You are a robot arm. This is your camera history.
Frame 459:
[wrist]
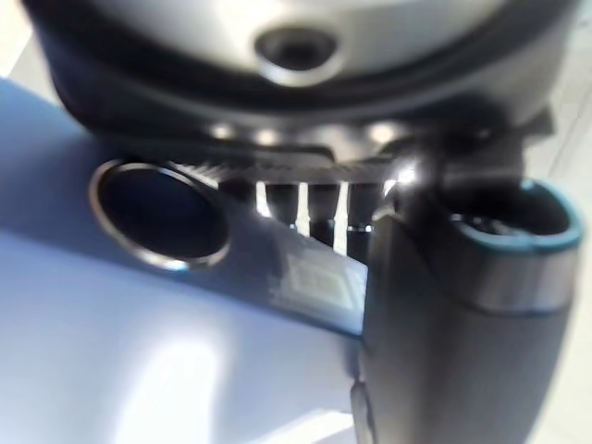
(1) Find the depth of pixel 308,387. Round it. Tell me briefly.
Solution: Around 3 in.
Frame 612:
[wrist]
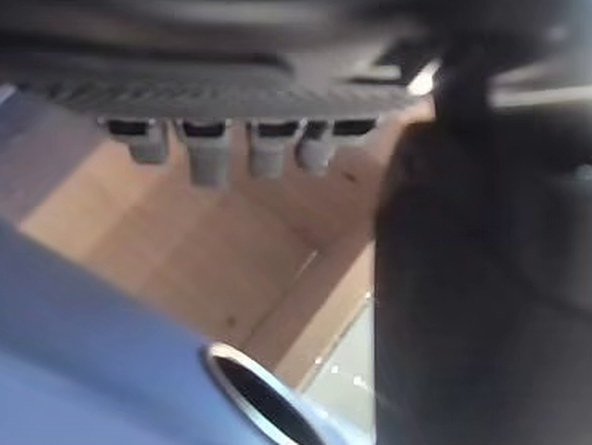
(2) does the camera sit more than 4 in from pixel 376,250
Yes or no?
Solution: no
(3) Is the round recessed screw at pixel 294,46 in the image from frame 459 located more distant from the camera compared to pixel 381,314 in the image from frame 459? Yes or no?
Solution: no
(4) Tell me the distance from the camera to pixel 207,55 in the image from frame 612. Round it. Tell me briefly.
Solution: Around 2 in.
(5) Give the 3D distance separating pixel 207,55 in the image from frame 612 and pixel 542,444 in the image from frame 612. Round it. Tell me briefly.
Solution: Around 2 in.
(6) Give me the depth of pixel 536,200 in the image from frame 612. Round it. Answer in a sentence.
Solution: Its depth is about 2 in.
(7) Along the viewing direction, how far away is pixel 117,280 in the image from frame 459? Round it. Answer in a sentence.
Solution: It's 2 in away.
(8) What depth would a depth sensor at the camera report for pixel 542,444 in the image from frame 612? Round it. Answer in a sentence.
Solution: That's 2 in.
